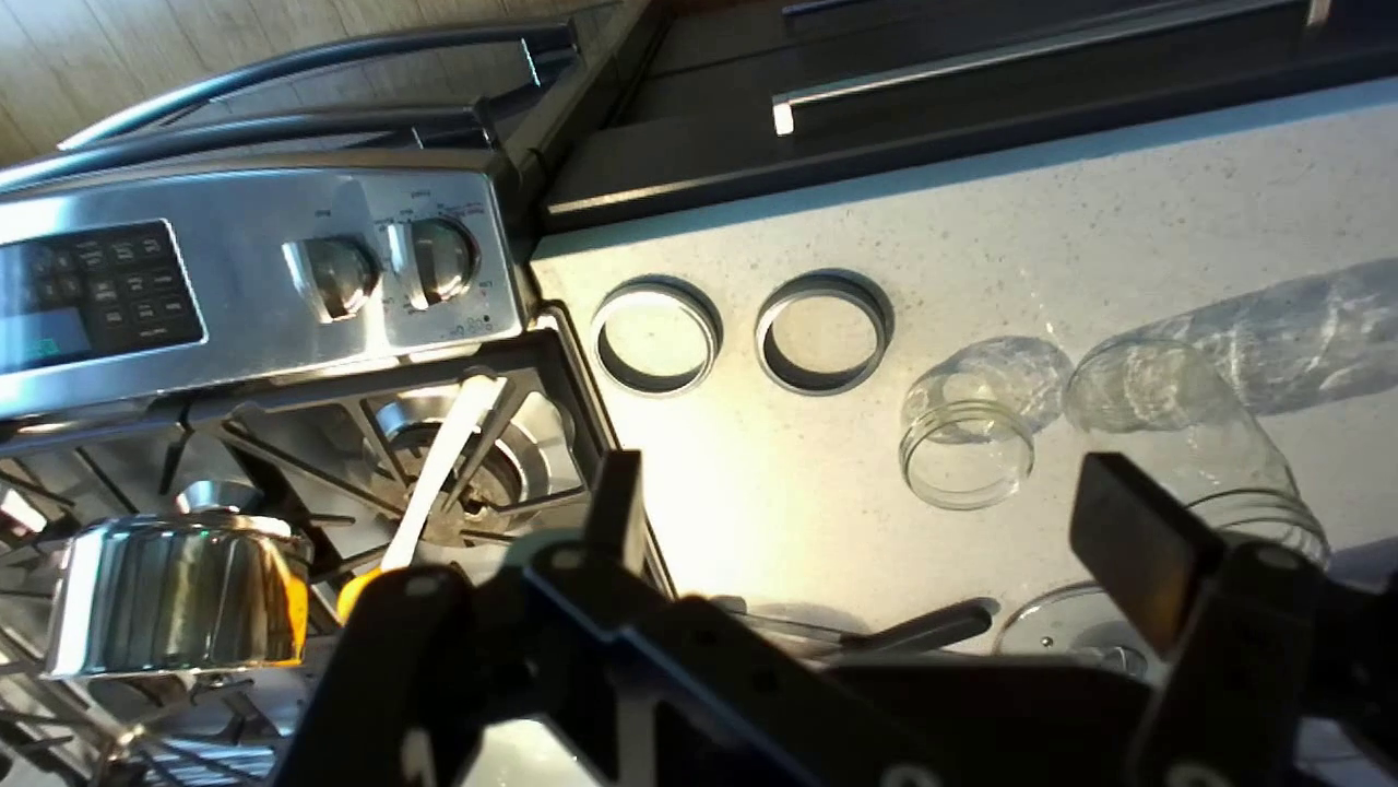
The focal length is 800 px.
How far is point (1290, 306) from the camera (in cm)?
50.3
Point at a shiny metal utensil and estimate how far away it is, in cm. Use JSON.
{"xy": [181, 586], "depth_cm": 57.5}
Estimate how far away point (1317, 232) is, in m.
0.474
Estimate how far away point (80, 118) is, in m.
1.457
